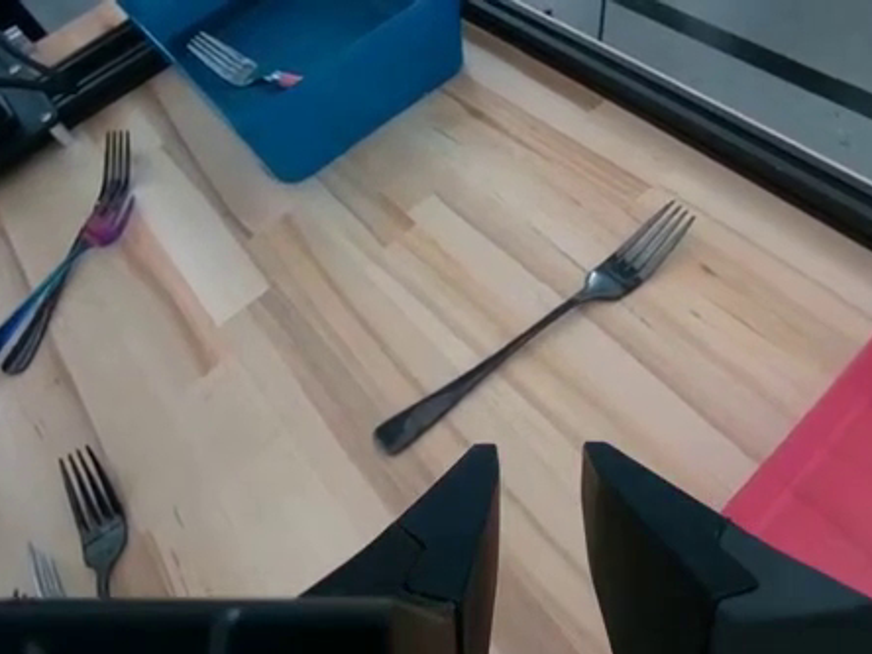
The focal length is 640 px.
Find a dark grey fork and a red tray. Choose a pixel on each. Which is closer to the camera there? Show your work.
Dark grey fork: at (87, 484), depth ≈ 35.6 cm
Red tray: at (855, 499), depth ≈ 27.1 cm
Comparison: 27.1 < 35.6
Closer to the camera: red tray
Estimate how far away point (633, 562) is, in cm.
8.4
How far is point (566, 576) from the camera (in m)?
0.280
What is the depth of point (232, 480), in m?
0.341
